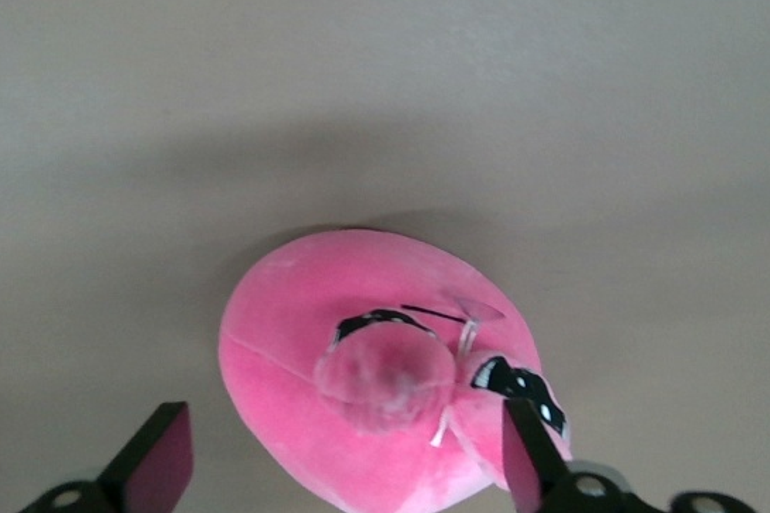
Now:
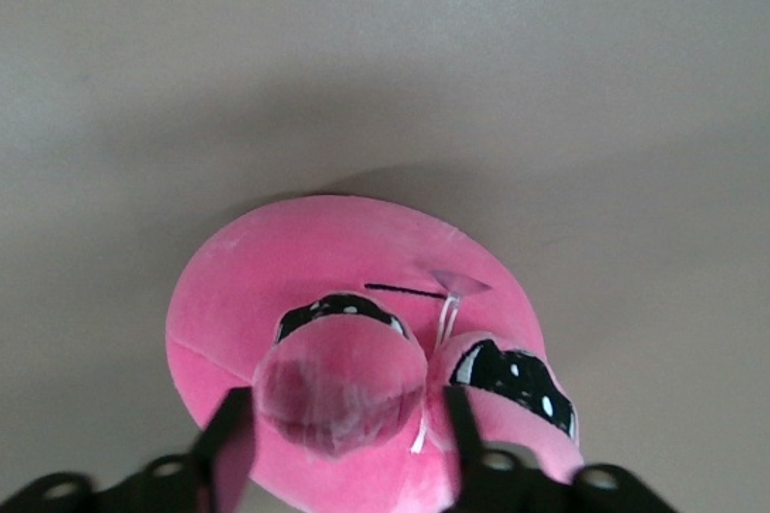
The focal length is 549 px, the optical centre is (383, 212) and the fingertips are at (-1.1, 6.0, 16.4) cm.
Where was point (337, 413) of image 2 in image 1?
[389, 394]
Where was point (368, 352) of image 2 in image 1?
[415, 351]
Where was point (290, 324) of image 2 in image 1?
[347, 327]
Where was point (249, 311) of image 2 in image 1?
[304, 319]
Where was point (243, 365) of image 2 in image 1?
[297, 363]
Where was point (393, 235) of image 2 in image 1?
[423, 267]
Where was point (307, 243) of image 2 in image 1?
[352, 268]
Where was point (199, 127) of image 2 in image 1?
[259, 161]
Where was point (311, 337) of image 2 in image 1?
[368, 337]
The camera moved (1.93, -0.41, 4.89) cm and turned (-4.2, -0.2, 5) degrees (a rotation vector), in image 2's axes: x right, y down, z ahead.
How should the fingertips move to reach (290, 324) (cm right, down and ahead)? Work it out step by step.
Match in image 1: (347, 327)
Lens distortion: small
Corrected for the turn = (347, 327) rotated by (4.2, 0.2, -5) degrees = (358, 288)
Disparity in x = 358 − 290 = 68 px
Pixels from centre = 358 − 383 = -25 px
Depth = (focal length × move right − pixels from centre × move ahead) / disparity = (549 × 1.93 − (-25) × 4.89) / 68 = (1059.57 − (-122.25)) / 68 = 1181.82 / 68 = 17.4 cm
Right of the camera = (x − centre x) × depth / focal length = (290 − 383) × 17.4 / 549 = -2.9 cm
Down from the camera = (y − centre y) × depth / focal length = (324 − 212) × 17.4 / 549 = 3.5 cm
From the fingertips = (right, down, depth) − fingertips = (-2.9, 3.5, 17.4) − (-1.1, 6.0, 16.4) = (-1.8, -2.5, 1.0) cm
Between the fingers? no
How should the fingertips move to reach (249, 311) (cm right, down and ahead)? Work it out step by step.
Match in image 1: (304, 319)
Lens distortion: small
Corrected for the turn = (304, 319) rotated by (4.2, 0.2, -5) degrees = (315, 284)
Disparity in x = 315 − 249 = 66 px
Pixels from centre = 315 − 383 = -68 px
Depth = (focal length × move right − pixels from centre × move ahead) / disparity = (549 × 1.93 − (-68) × 4.89) / 66 = (1059.57 − (-332.52)) / 66 = 1392.09 / 66 = 21.1 cm
Right of the camera = (x − centre x) × depth / focal length = (249 − 383) × 21.1 / 549 = -5.2 cm
Down from the camera = (y − centre y) × depth / focal length = (311 − 212) × 21.1 / 549 = 3.8 cm
From the fingertips = (right, down, depth) − fingertips = (-5.2, 3.8, 21.1) − (-1.1, 6.0, 16.4) = (-4.1, -2.2, 4.7) cm
Between the fingers? no
